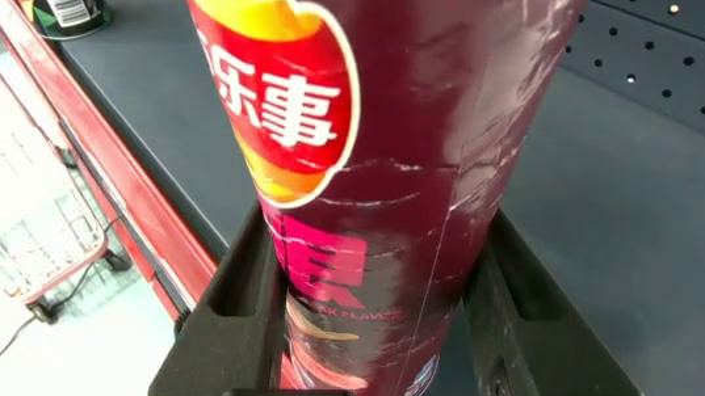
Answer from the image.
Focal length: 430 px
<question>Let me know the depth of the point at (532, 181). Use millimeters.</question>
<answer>269 millimeters.</answer>
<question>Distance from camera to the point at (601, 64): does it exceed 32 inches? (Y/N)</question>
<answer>N.</answer>
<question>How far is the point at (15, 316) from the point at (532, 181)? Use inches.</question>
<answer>59.5 inches.</answer>
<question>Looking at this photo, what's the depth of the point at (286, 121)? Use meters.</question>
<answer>0.061 meters.</answer>
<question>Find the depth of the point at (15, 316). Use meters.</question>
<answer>1.233 meters.</answer>
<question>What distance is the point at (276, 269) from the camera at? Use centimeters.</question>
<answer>9.4 centimeters.</answer>
